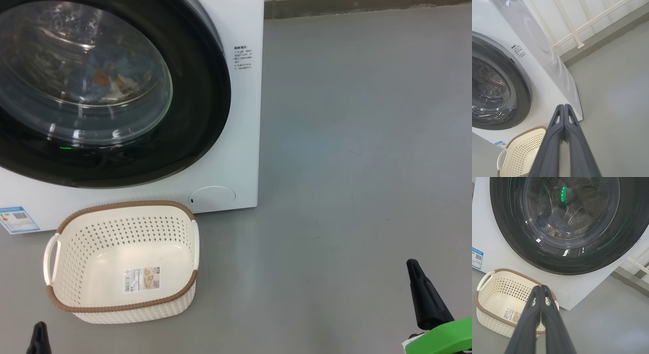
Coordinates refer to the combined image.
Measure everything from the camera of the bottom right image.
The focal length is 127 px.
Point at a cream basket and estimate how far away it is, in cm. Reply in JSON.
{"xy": [492, 306], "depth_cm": 51.6}
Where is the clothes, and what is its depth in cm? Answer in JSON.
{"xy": [557, 227], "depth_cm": 45.8}
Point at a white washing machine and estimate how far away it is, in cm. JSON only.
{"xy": [487, 229], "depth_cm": 46.2}
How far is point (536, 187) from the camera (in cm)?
39.2
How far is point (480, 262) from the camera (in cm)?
56.2
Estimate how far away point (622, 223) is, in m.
0.359
